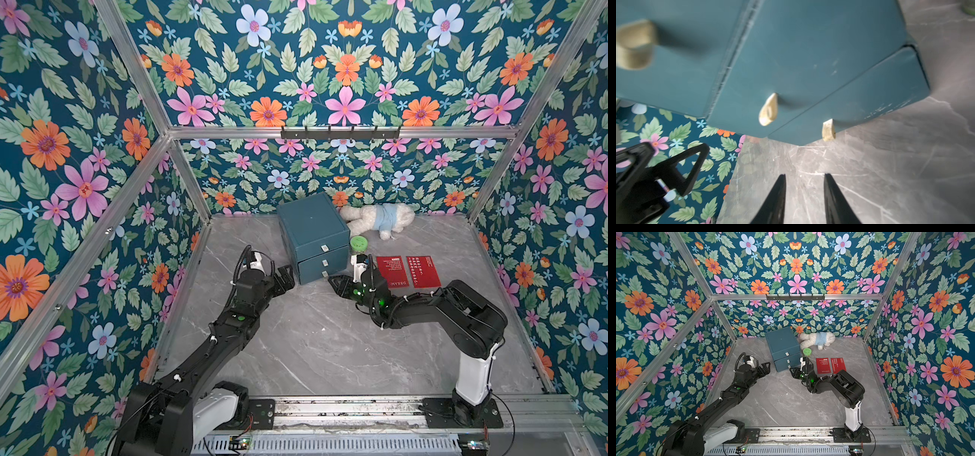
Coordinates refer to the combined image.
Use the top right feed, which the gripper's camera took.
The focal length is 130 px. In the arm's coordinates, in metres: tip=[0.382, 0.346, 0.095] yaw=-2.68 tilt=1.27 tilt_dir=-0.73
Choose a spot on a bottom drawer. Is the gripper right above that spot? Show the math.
Bottom drawer: pixel (868, 93)
Spot straight below the gripper: (854, 190)
Gap right in the image: about 0.060 m
Gap up in the image: about 0.060 m
Image right, in the arm's axes = (cos(yaw), sin(yaw)) = (cos(-2.68), sin(-2.68)) = (-0.895, -0.445)
Image up, in the arm's axes = (-sin(yaw), cos(yaw)) = (0.445, -0.895)
Move = gap right * image right + gap up * image up = 0.060 * (-0.895, -0.445) + 0.060 * (0.445, -0.895) = (-0.027, -0.080) m
Goal = tip + move = (0.382, 0.346) + (-0.027, -0.080) = (0.355, 0.266) m
Distance to move = sqrt((-0.027)^2 + (-0.080)^2) = 0.084 m
Lined up (within 0.02 m)? 0.084 >= 0.02, so no
